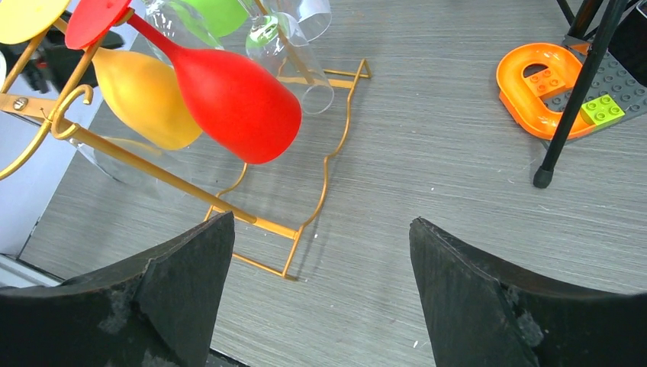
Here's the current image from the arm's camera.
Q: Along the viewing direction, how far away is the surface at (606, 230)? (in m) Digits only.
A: 0.371
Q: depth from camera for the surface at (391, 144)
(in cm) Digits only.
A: 48.7
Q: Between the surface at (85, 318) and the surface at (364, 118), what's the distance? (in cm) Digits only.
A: 48.5
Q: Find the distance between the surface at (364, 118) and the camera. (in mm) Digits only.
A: 514
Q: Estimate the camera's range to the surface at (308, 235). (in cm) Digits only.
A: 47.7
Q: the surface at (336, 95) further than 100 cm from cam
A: no
